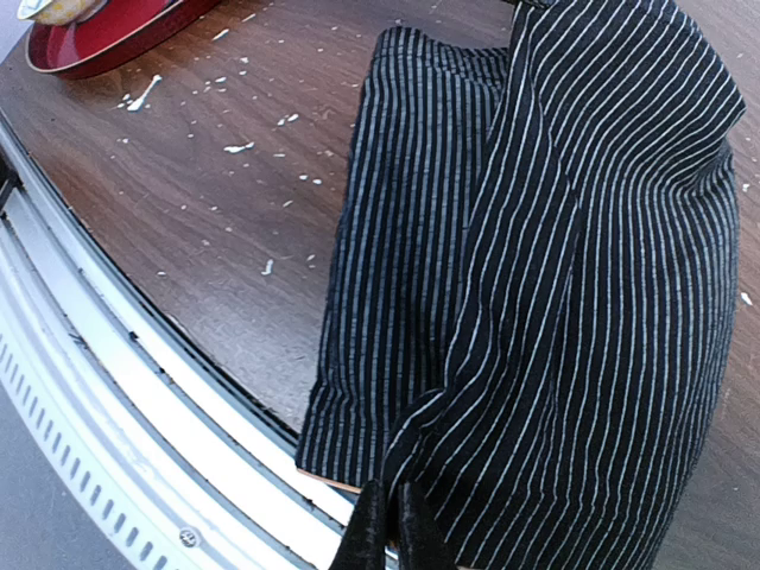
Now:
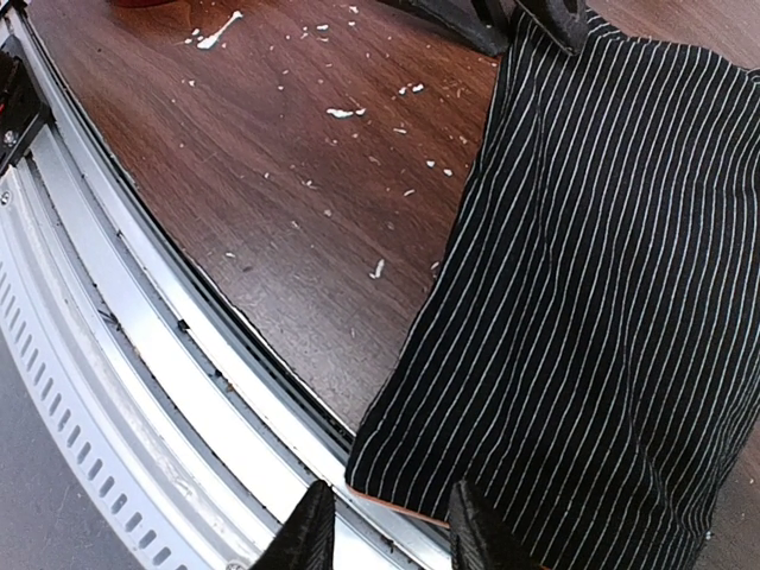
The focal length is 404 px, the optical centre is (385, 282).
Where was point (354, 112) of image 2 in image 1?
[245, 146]
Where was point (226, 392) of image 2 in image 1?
[169, 384]
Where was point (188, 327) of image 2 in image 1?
[137, 336]
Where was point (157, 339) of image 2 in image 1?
[115, 350]
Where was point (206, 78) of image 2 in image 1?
[136, 135]
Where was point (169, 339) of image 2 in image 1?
[124, 348]
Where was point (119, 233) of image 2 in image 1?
[80, 270]
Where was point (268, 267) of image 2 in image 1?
[189, 279]
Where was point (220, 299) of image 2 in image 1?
[158, 310]
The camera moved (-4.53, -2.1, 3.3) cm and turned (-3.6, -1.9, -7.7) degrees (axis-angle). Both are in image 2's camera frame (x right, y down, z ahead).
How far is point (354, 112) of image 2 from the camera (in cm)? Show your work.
Match in image 1: (245, 146)
Lens distortion: too large to triangulate
Depth by eye ~ 16.9 cm
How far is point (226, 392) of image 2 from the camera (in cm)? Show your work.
Match in image 1: (169, 384)
Lens distortion: too large to triangulate
Depth by eye ~ 15.7 cm
